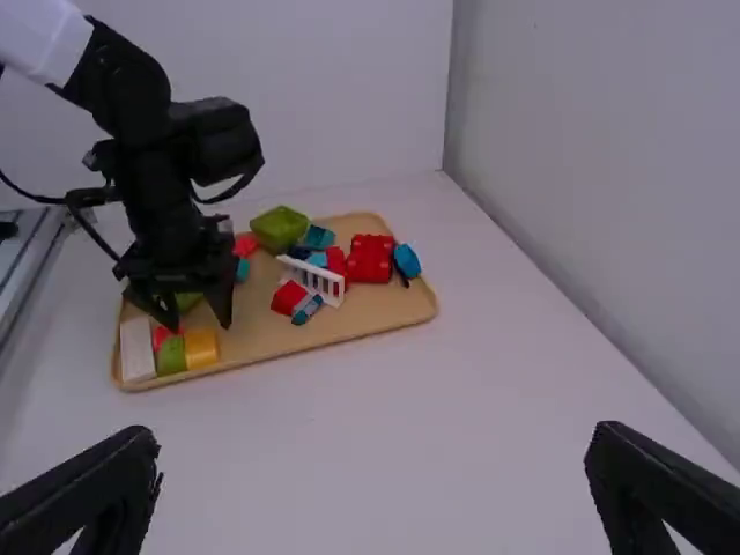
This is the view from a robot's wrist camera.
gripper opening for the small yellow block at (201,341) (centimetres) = 3.4
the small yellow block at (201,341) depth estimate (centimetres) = 50.1
